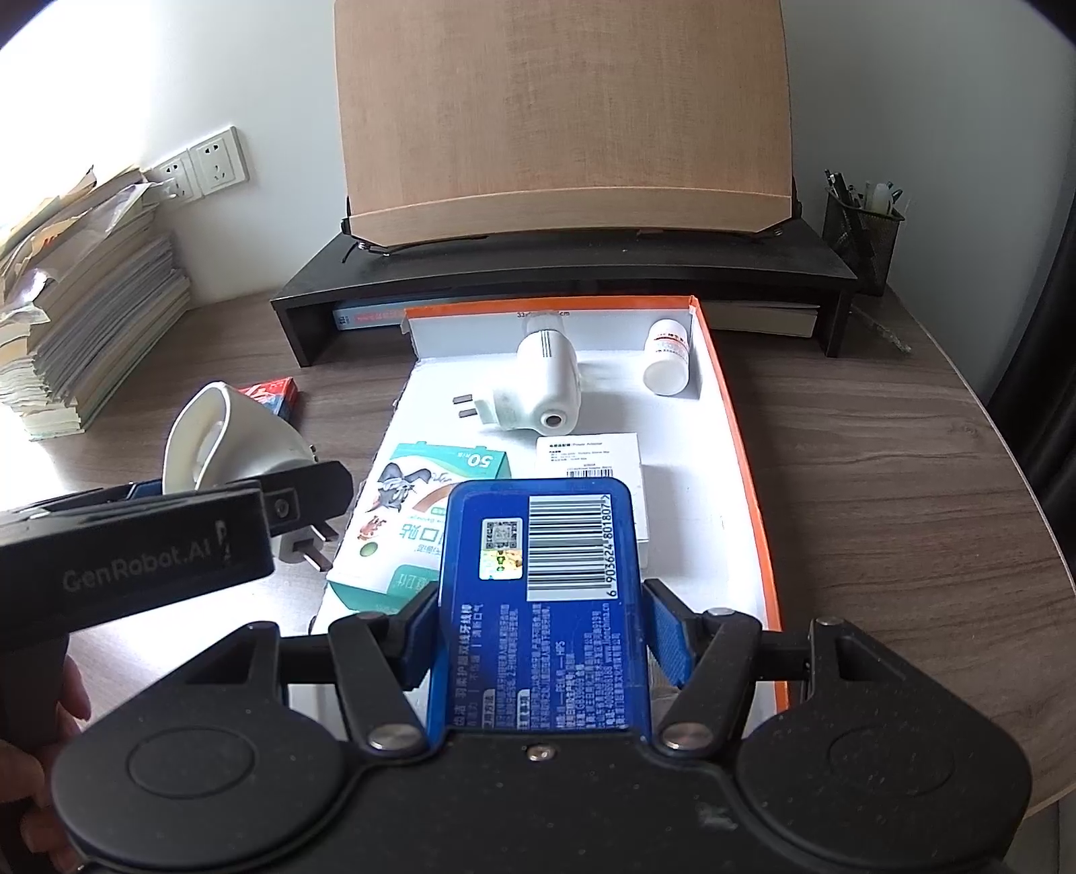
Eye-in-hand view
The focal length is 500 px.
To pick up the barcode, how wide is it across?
roughly 2.3cm
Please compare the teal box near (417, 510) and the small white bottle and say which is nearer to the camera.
the teal box
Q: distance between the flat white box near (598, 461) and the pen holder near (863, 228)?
roughly 40.2cm
